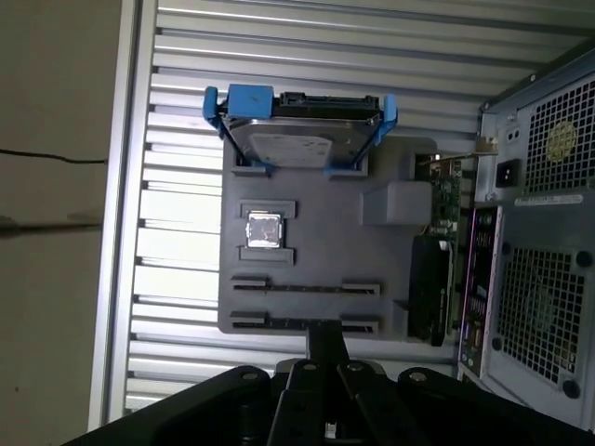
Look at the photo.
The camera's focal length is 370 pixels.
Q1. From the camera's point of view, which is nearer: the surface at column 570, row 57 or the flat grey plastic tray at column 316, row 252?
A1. the surface at column 570, row 57

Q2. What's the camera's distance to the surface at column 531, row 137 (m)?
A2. 0.314m

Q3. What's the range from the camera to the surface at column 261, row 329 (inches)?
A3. 14.5in

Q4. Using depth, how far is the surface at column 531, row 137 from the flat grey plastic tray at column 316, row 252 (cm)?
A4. 21.7cm

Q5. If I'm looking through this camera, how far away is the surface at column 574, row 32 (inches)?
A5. 14.8in

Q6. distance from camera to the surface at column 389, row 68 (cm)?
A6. 37.7cm

